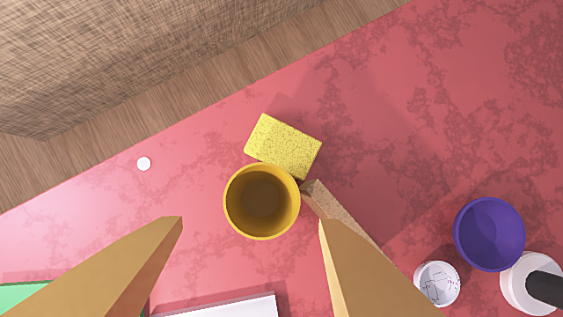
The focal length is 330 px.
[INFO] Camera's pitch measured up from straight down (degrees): 7
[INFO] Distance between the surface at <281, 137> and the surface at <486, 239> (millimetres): 345
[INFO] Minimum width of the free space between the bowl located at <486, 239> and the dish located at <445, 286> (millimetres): 19
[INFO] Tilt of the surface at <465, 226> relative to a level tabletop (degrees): 0
